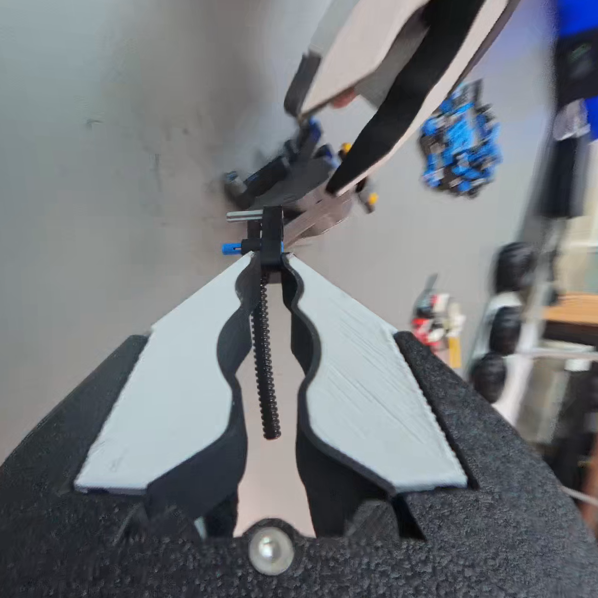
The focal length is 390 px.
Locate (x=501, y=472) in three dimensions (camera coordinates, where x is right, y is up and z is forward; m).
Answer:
(0.033, -0.029, 0.068)

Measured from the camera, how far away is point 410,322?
13.63 inches

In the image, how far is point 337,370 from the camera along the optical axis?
0.282 ft

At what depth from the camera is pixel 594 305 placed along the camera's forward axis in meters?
2.323

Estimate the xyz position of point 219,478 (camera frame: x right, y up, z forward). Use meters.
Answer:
(-0.015, -0.033, 0.071)

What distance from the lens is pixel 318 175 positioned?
0.185 metres

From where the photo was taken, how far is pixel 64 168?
0.149 meters

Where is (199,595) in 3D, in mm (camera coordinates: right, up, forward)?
(-12, -36, 47)

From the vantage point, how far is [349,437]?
7.2 centimetres

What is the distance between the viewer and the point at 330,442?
7.1 centimetres

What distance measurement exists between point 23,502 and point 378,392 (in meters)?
0.064

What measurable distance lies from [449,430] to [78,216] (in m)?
0.153

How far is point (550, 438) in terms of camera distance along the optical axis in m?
3.444

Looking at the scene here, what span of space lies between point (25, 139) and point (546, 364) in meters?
3.763

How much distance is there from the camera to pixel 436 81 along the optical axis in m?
0.156
